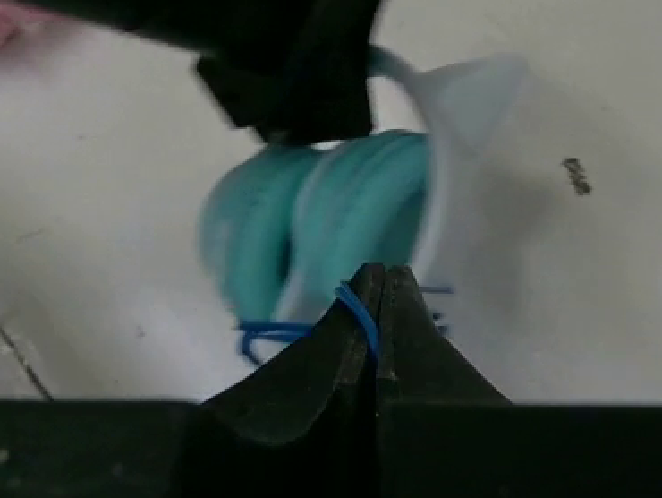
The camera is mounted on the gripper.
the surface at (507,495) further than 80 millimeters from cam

no

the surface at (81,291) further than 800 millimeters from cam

no

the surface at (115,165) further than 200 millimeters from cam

yes

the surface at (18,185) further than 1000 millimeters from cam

no

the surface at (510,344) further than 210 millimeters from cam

yes

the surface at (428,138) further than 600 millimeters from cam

no

